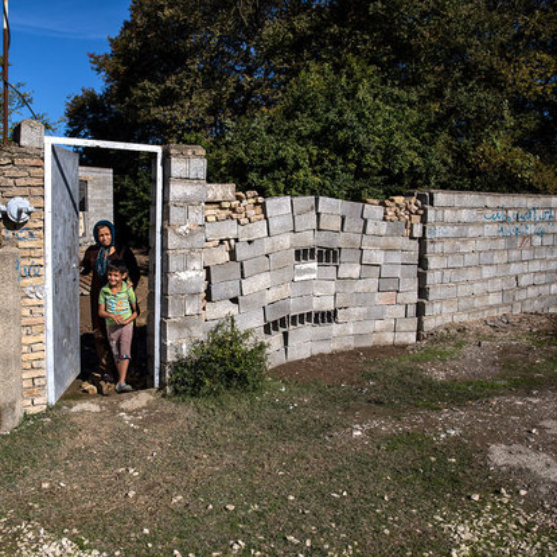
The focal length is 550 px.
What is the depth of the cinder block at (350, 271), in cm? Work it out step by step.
Edge pixels: (337, 270), (360, 271)
Real span ≈ 32.4 cm
Apparent span = √((360 - 337)² + (271 - 270)²) = 23 px
Depth = focal length × real span / apparent span = 550 × 32.4 / 23 = 774.8 cm
